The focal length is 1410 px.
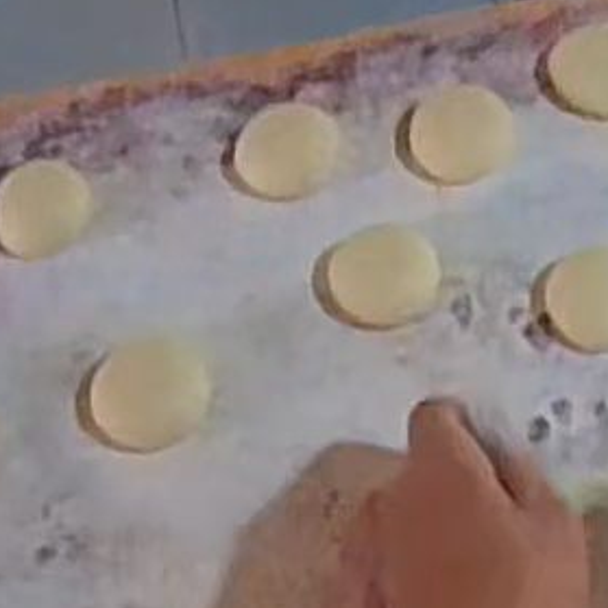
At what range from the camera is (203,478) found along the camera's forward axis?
529 millimetres

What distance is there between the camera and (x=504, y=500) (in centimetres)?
41.8

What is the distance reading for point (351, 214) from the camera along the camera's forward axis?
56.6 cm

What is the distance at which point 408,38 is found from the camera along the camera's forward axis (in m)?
0.617

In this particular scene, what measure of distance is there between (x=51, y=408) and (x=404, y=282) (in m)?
0.141

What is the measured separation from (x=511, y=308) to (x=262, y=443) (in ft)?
0.352

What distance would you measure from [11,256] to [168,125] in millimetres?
85

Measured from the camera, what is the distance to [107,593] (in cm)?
51.7

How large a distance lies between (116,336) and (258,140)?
9.9 cm

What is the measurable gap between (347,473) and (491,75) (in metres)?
0.185

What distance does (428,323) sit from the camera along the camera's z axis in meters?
0.542

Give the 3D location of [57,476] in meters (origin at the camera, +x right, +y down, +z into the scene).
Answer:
(-0.090, 0.062, 0.537)

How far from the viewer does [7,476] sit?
1.764 ft

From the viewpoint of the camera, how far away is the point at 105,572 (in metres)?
0.521

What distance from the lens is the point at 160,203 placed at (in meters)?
0.579

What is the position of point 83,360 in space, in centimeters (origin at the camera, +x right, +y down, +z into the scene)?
(-8.3, 2.1, 55.2)

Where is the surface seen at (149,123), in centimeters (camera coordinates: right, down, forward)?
(-6.5, -7.7, 60.2)

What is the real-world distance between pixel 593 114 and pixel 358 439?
17.3 centimetres
